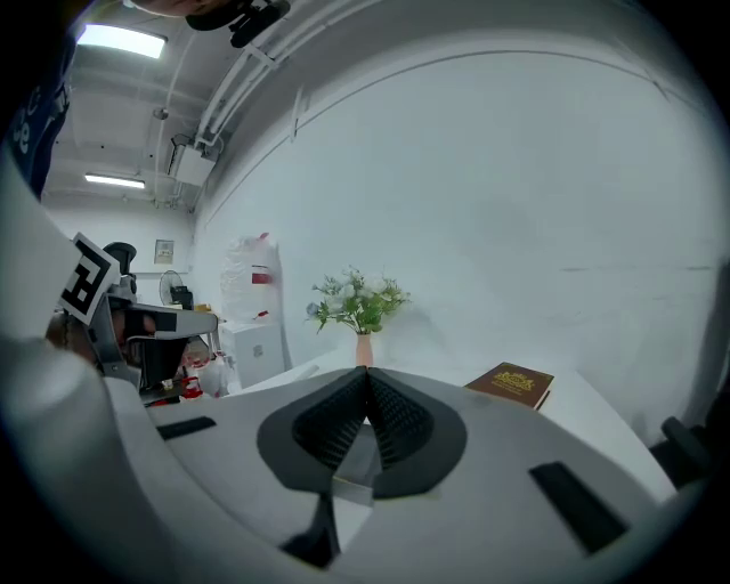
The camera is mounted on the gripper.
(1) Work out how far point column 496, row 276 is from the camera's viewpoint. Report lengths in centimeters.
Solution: Looks like 44.9 centimeters.
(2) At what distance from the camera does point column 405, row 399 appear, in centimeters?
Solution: Roughly 7.4 centimeters from the viewpoint.
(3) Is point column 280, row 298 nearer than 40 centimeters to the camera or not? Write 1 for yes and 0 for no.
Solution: 0
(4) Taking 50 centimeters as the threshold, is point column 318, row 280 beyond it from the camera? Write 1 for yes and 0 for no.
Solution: 1
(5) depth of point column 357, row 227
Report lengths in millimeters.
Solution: 698 millimeters or so.
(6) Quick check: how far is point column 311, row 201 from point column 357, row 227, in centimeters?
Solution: My estimate is 35.7 centimeters.
